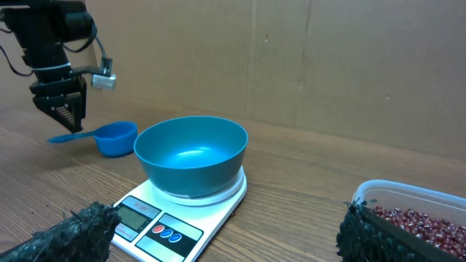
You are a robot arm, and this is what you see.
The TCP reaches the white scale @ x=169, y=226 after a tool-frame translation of 81 millimetres to the left, 171 millimetres down and 154 millimetres forward.
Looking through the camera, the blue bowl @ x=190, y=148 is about 434 millimetres away.
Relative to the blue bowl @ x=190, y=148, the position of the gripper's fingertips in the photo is lower.
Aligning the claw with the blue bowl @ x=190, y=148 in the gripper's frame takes 76 millimetres to the left and 140 millimetres down.
